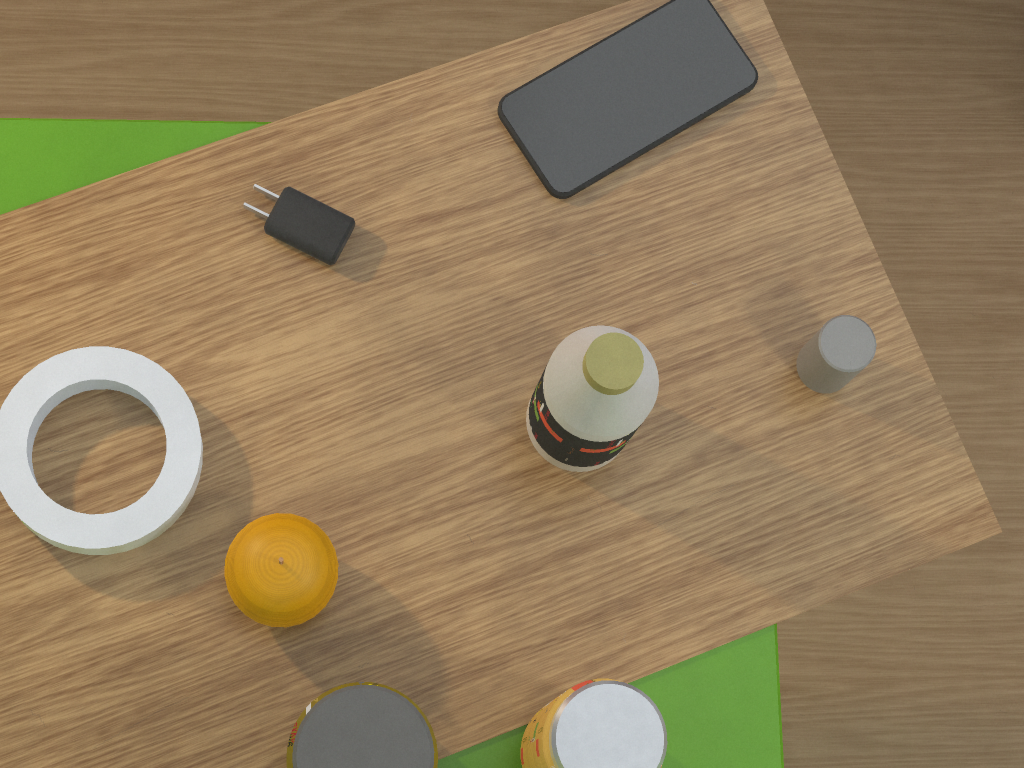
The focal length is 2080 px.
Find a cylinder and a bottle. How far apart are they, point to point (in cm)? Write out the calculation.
Cylinder: pixel (836, 354), depth ≈ 116.6 cm
Bottle: pixel (591, 398), depth ≈ 107.9 cm
Gap across the image ≈ 14.3 cm
Depth gap = 116.6 − 107.9 = 8.7 cm
Straight-line distance = √(gap across the image² + depth gap²) = √(14.3² + 8.7²) = 16.7 cm
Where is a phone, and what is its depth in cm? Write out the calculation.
Pixel: (626, 95)
Edge pixels: (523, 154), (730, 33)
Size in the image = √((730 − 523)² + (154 − 33)²) = 240 px
Actual size ≈ 15.0 cm
Distance from the camera = focal length × actual size ÷ size in the image = 2080 × 15.0 ÷ 240 = 130.0 cm
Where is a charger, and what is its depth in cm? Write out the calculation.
Pixel: (306, 224)
Edge pixels: (285, 242), (308, 196)
Size in the image = √((308 − 285)² + (242 − 196)²) = 51 px
Actual size ≈ 3.0 cm
Distance from the camera = focal length × actual size ÷ size in the image = 2080 × 3.0 ÷ 51 = 122.4 cm
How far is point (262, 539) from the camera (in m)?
1.111
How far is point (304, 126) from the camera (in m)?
1.224
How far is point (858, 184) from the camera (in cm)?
196.3
